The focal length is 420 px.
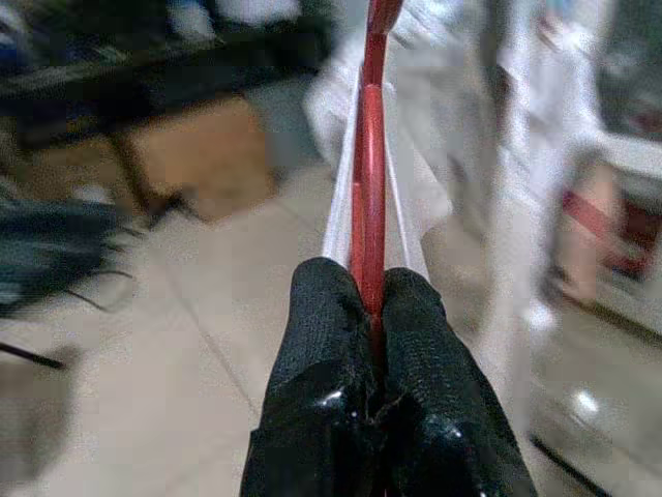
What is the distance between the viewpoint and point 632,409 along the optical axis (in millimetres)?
913

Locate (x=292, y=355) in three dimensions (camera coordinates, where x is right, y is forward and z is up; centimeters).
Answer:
(-0.6, 6.4, -1.7)

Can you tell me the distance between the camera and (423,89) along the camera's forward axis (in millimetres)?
567

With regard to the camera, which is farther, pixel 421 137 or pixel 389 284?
pixel 421 137

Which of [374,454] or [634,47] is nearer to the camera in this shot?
[374,454]

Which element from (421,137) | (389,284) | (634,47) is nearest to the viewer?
(389,284)

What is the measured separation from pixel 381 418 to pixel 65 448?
118.8cm

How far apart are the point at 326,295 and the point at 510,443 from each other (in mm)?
36

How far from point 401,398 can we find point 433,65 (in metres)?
0.566

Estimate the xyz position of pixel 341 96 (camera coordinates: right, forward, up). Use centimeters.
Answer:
(1.7, 58.8, 20.5)

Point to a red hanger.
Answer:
(368, 156)

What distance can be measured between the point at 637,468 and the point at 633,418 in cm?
10.5

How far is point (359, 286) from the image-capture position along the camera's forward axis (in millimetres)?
95

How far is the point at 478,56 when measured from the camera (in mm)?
618

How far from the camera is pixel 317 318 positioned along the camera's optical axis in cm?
6.9

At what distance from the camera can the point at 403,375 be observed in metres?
0.062

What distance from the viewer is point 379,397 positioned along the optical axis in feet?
0.205

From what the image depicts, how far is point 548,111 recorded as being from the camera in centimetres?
39.9
